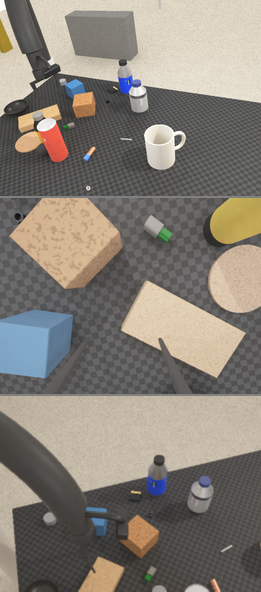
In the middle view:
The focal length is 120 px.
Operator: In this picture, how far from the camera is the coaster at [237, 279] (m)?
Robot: 0.172 m
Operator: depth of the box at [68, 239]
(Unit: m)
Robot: 0.115 m
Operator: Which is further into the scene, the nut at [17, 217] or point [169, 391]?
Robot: Point [169, 391]
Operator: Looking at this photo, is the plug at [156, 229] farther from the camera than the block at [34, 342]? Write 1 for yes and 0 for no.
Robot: 1
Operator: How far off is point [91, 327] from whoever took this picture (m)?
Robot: 0.181 m
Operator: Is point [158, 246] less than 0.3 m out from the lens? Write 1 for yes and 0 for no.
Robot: 1
